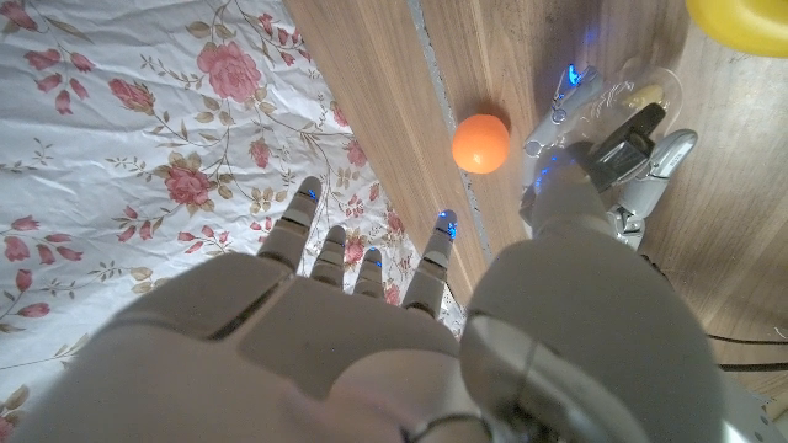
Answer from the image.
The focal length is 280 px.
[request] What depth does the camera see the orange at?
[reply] 34.8 centimeters
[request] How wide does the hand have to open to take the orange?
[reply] 6.9 centimeters
